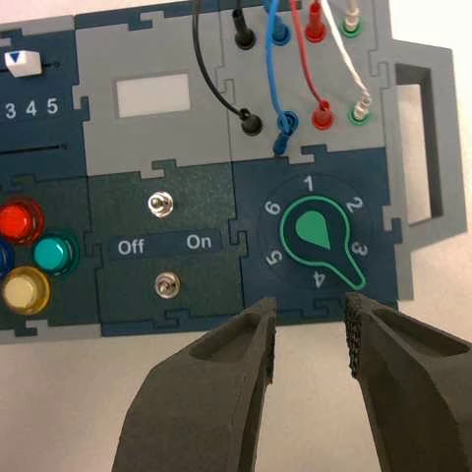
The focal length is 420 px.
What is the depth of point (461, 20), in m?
0.348
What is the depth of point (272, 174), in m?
0.273
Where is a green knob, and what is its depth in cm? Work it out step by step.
Position in the image: (314, 232)
Endpoints: (316, 266), (344, 210)
Size in the image = √((344 - 316)² + (266 - 210)²) = 63 px
Real size ≈ 3.7 cm
Depth = focal length × real size / size in the image = 420 × 3.7 / 63 = 24.7 cm
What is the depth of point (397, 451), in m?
0.102
